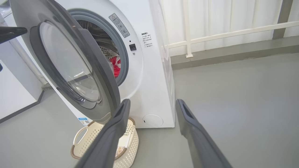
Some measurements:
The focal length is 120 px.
The distance between the lens and the spot at pixel x=43, y=90 is 62 in.
As the crow flies, the washing machine located at x=149, y=93 to the grey warning-triangle sticker located at x=119, y=25 is 11 in.
The depth gap between the washing machine located at x=149, y=93 and the farther spot at pixel x=62, y=122 is 17 in.
Of the spot at pixel x=147, y=115 and the grey warning-triangle sticker located at x=119, y=25, the camera is closer to the grey warning-triangle sticker located at x=119, y=25.
Between the spot at pixel x=131, y=161 and the spot at pixel x=57, y=122, the one that comes first in depth is the spot at pixel x=131, y=161.
In this image, the depth of the spot at pixel x=273, y=26 is roughly 36 in.
Judging by eye, the spot at pixel x=218, y=7 is 37 in from the camera.
The spot at pixel x=273, y=26 and the spot at pixel x=131, y=161 sit about 58 in from each other.
